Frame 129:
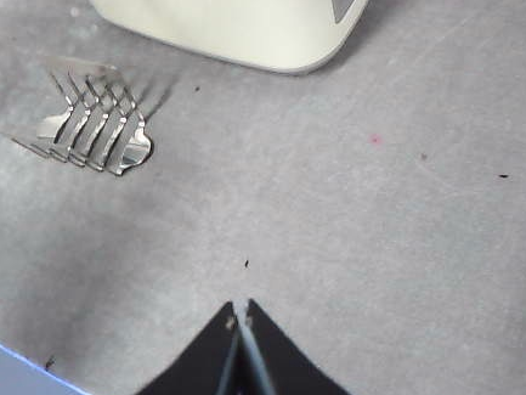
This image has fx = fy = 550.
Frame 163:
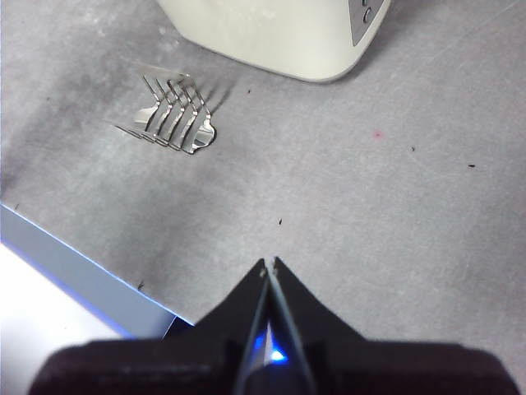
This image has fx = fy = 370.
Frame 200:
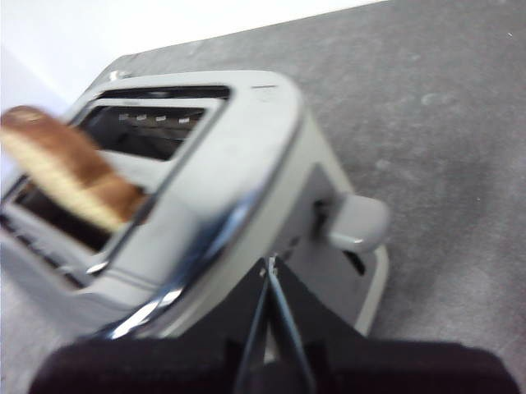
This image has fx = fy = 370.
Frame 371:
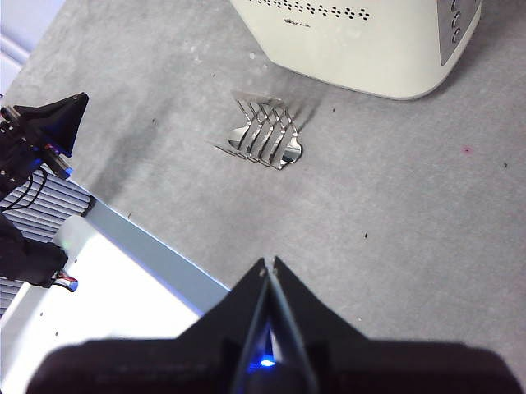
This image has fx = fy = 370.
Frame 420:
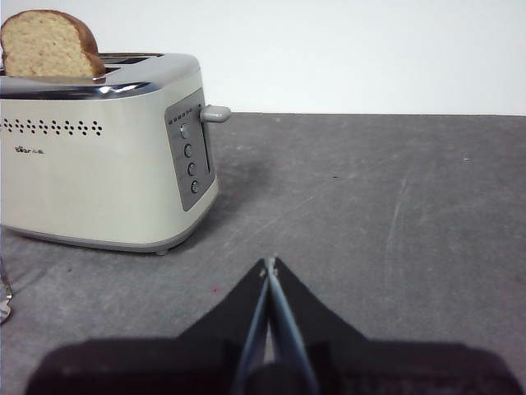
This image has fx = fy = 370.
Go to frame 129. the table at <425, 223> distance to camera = 379 mm
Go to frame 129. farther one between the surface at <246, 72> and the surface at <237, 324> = the surface at <246, 72>
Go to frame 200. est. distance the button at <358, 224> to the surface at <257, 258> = 49 mm
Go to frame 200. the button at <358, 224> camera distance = 169 mm
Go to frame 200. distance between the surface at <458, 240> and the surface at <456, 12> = 299 mm
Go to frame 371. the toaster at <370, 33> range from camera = 329 mm
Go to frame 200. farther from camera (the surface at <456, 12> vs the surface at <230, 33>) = the surface at <230, 33>
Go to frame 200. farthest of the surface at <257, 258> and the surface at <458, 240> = the surface at <458, 240>
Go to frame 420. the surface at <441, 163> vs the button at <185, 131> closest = the button at <185, 131>
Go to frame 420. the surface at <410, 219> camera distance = 426 mm
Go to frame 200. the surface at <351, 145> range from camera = 389 mm
